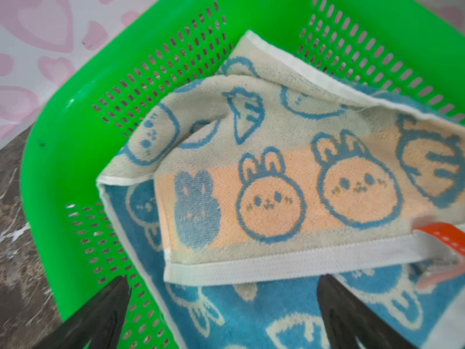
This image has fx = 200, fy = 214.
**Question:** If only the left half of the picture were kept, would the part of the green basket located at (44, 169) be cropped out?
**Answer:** no

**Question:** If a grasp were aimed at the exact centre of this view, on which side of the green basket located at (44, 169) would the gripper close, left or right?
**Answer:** right

